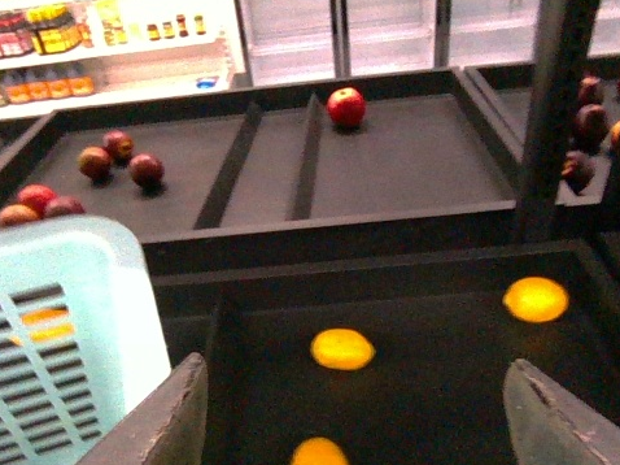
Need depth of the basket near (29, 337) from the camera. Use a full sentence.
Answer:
The basket lies at roughly 0.298 m from the camera.
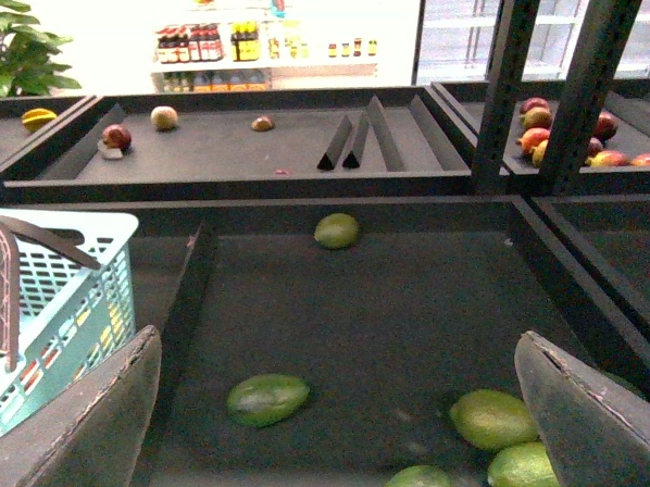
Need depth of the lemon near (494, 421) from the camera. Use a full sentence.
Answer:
The lemon near (494, 421) lies at roughly 0.459 m from the camera.
